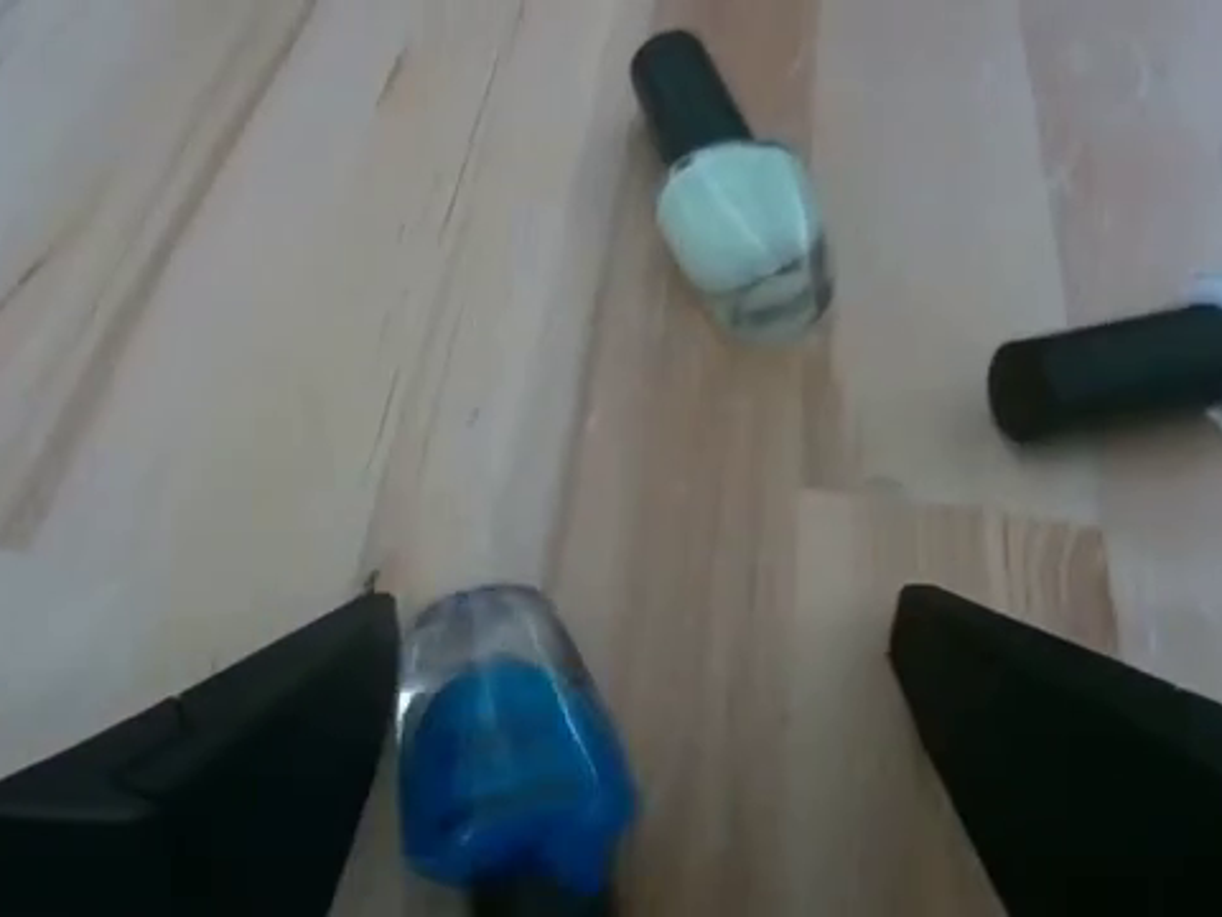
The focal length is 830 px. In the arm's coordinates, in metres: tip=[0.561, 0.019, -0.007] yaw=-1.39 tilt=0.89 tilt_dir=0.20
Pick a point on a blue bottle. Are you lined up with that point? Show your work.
Blue bottle: at (512, 773)
Where the gripper would land if lowered straight down: (658, 620)
Error right in the image ≈ -0.016 m
Error up in the image ≈ -0.023 m
Image right, in the arm's axes = (cos(yaw), sin(yaw)) = (cos(-1.39), sin(-1.39)) = (0.180, -0.984)
Image up, in the arm's axes = (-sin(yaw), cos(yaw)) = (0.984, 0.180)
Move = error right × image right + error up × image up = -0.016 × (0.180, -0.984) + (-0.023) × (0.984, 0.180) = (-0.026, 0.012) m
Goal = tip + move = (0.561, 0.019) + (-0.026, 0.012) = (0.535, 0.031) m
Length of the move = √((-0.026)² + 0.012²) = 0.029 m
Lined up (within 0.02 m)? 0.029 ≥ 0.02, so no
